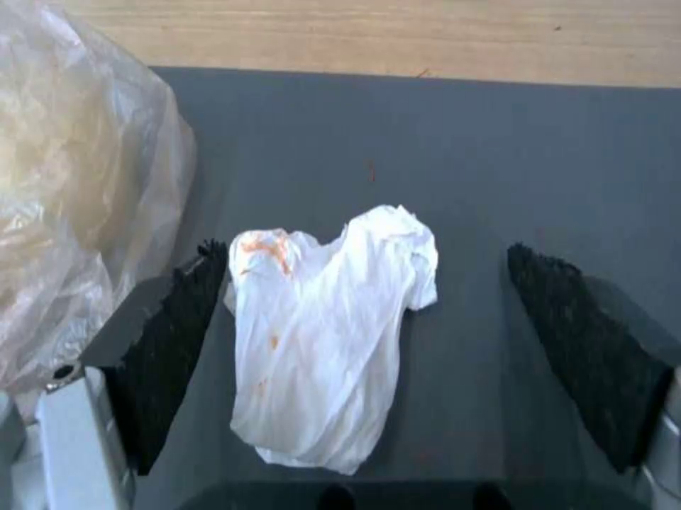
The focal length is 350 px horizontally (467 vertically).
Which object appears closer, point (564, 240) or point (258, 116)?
point (564, 240)

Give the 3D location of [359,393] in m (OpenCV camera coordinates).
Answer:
(0.004, 0.026, 0.087)

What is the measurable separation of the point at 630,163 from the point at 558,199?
3.7 centimetres

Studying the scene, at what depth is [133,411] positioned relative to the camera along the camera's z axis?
0.070m

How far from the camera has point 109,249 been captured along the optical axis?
99 mm

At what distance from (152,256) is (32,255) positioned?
0.029m

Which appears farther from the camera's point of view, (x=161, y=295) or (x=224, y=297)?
(x=224, y=297)

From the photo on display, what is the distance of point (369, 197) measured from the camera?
128 millimetres

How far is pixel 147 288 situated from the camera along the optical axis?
8.8 cm

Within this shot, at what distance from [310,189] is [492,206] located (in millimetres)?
67

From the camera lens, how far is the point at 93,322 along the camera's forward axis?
95mm

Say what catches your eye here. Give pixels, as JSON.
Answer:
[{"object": "small crumpled white tissue", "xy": [330, 333]}]

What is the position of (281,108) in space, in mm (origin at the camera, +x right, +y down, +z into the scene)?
(-26, -48, 149)

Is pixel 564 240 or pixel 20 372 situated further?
pixel 564 240

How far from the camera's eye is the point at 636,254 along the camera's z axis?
117mm

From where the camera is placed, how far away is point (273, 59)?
0.554ft

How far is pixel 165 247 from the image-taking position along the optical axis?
116 mm

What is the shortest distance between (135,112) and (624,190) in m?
0.173
